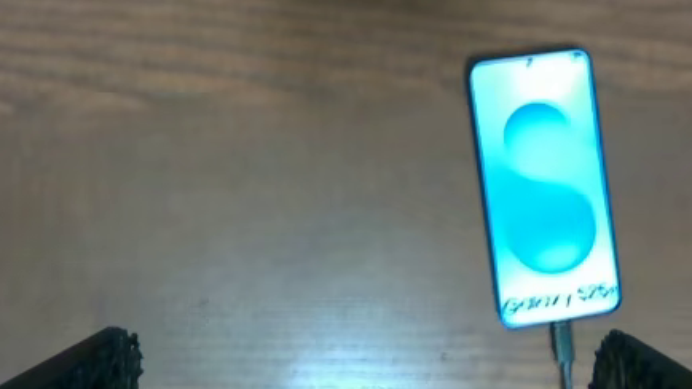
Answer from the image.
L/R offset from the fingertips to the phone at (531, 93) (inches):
right 4
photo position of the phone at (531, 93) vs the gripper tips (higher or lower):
higher
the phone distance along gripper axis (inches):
9
